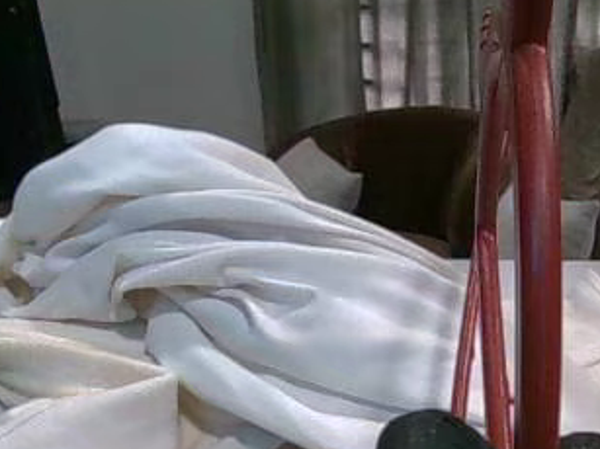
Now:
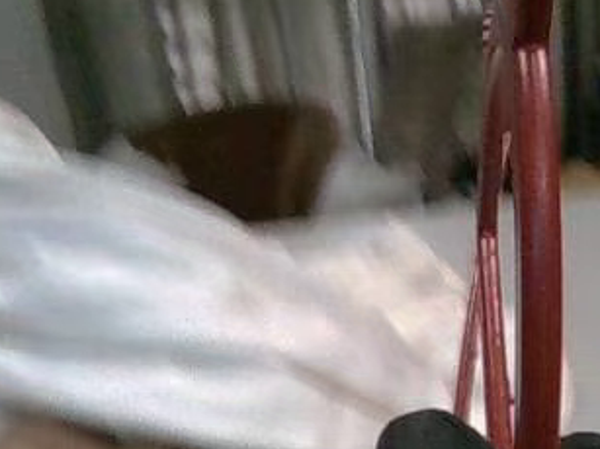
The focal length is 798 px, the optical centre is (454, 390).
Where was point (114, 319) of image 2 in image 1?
[382, 390]
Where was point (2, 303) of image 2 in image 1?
[282, 359]
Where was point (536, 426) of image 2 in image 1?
on the gripper
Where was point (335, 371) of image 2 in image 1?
out of view
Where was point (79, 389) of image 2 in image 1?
out of view
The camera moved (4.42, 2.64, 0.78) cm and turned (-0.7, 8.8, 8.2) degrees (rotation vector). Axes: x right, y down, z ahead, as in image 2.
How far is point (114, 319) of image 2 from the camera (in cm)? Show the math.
In image 1: (382, 390)
Lens distortion: small
Without the rotation = (382, 390) rotated by (0.7, -8.8, -8.2) degrees = (256, 400)
Shift in x = 256 - 114 = 142 px
Pixels from centre = 256 - 454 = -198 px
Depth = (focal length × move right - pixels from centre × move ahead) / shift = (798 × 4.42 - (-198) × 0.78) / 142 = (3527.16 - (-154.44)) / 142 = 3681.6 / 142 = 25.9 cm
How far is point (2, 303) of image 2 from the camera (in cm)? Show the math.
In image 1: (282, 359)
Lens distortion: small
Without the rotation = (282, 359) rotated by (0.7, -8.8, -8.2) degrees = (145, 383)
Shift in x = 145 - 2 = 143 px
Pixels from centre = 145 - 454 = -309 px
Depth = (focal length × move right - pixels from centre × move ahead) / shift = (798 × 4.42 - (-309) × 0.78) / 143 = (3527.16 - (-241.02)) / 143 = 3768.18 / 143 = 26.4 cm
